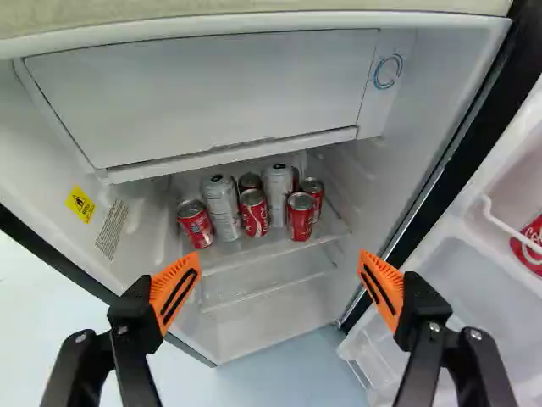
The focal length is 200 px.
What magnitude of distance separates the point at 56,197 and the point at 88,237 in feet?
0.164

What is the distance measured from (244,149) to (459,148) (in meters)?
0.258

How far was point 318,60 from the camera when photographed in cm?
21.8

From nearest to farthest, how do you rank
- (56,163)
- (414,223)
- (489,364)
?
(489,364) → (56,163) → (414,223)

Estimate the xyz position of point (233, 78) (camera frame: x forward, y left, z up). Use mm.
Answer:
(204, 46, 135)

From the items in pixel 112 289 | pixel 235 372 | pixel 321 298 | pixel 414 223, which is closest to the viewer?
pixel 112 289

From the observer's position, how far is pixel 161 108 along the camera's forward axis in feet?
0.661

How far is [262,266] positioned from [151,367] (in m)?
0.461

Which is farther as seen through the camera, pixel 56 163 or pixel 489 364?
pixel 56 163

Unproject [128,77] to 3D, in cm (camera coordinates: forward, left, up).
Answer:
(17.6, 13.3, 11.9)

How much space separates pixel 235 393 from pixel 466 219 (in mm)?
686

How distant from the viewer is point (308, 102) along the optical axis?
248 mm

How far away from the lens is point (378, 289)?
144mm

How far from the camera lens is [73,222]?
18.9 centimetres

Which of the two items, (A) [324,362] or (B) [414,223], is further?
(A) [324,362]

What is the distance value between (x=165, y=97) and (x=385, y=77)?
0.260 m

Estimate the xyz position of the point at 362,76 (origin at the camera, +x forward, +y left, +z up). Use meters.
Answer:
(0.247, -0.102, 0.166)

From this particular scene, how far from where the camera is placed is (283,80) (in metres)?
0.221

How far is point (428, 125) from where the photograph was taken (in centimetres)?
24.5

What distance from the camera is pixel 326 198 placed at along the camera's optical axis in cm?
56.3

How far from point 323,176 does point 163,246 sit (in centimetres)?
40.4

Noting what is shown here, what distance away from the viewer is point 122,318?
0.102 meters

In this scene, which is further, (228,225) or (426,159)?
(228,225)
